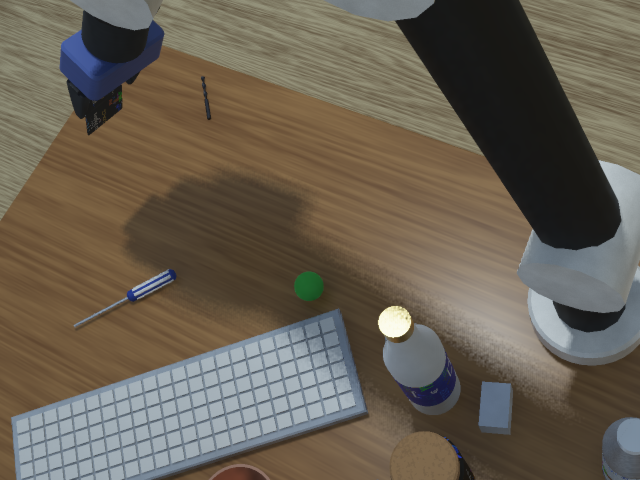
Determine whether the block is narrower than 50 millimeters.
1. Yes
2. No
1
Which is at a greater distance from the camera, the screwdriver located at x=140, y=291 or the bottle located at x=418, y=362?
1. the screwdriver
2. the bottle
1
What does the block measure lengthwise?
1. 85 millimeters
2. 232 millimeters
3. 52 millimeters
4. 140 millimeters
3
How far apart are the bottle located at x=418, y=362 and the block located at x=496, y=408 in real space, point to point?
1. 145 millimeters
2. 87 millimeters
1
